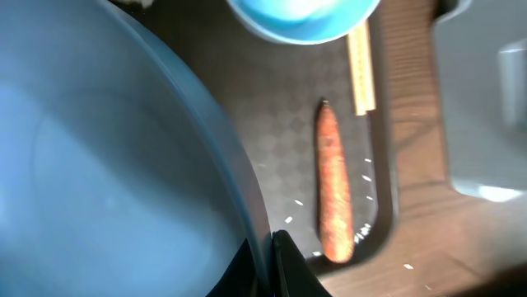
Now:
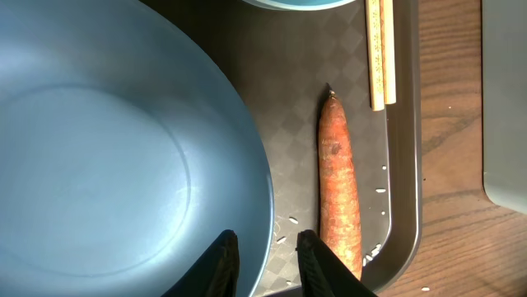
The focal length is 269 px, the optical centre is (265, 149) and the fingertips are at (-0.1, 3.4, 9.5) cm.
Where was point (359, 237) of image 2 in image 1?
[350, 212]
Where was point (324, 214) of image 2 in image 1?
[322, 194]
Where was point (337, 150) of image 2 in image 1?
[330, 143]
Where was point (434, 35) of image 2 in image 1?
[398, 61]
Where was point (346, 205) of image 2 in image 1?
[339, 185]
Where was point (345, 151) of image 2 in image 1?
[336, 143]
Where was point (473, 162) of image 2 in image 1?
[438, 158]
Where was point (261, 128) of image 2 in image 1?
[272, 128]
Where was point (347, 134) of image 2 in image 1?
[338, 131]
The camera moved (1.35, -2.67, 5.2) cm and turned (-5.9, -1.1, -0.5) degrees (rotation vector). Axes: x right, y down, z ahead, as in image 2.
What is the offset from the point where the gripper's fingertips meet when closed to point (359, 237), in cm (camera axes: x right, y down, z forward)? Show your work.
In image 1: (350, 212)
Lens distortion: small
Without the rotation = (350, 212) rotated by (5.9, 1.1, 0.5) degrees = (354, 184)
Disparity in y = 184 - 237 = -53 px
Pixels from centre = 184 - 149 = 35 px
Depth = (focal length × move down - pixels from centre × move ahead) / disparity = (269 × (-2.67) - 35 × 5.2) / (-53) = (-718.23 - 182) / (-53) = -900.23 / (-53) = 17.0 cm
Right of the camera = (x - centre x) × depth / focal length = (359 - 265) × 17.0 / 269 = 5.9 cm
Down from the camera = (y - centre y) × depth / focal length = (237 - 149) × 17.0 / 269 = 5.6 cm
Offset = (right, down, depth) - fingertips = (5.9, 5.6, 17.0) - (-0.1, 3.4, 9.5) = (6.0, 2.2, 7.5) cm
Between the fingers? no
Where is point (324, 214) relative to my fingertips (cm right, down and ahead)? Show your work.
In image 1: (322, 194)
Lens distortion: small
Without the rotation = (322, 194) rotated by (5.9, 1.1, 0.5) degrees = (326, 167)
Disparity in y = 167 - 214 = -47 px
Pixels from centre = 167 - 149 = 18 px
Depth = (focal length × move down - pixels from centre × move ahead) / disparity = (269 × (-2.67) - 18 × 5.2) / (-47) = (-718.23 - 93.6) / (-47) = -811.83 / (-47) = 17.3 cm
Right of the camera = (x - centre x) × depth / focal length = (324 - 265) × 17.3 / 269 = 3.8 cm
Down from the camera = (y - centre y) × depth / focal length = (214 - 149) × 17.3 / 269 = 4.2 cm
Offset = (right, down, depth) - fingertips = (3.8, 4.2, 17.3) - (-0.1, 3.4, 9.5) = (3.9, 0.8, 7.8) cm
Between the fingers? no
